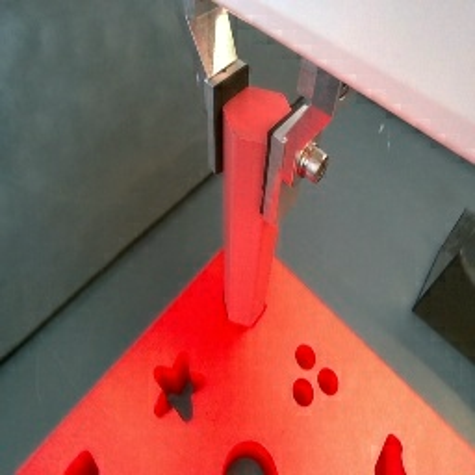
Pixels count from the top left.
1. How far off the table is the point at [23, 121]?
102 millimeters
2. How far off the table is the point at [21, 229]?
57 millimeters
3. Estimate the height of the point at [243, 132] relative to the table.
186 millimeters
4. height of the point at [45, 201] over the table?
61 millimeters
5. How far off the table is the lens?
259 millimeters
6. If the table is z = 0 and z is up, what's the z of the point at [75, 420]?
49 millimeters
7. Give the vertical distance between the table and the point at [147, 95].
79 millimeters
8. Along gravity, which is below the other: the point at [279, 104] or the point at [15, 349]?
the point at [15, 349]
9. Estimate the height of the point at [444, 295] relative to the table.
37 millimeters
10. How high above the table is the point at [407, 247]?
0 millimeters
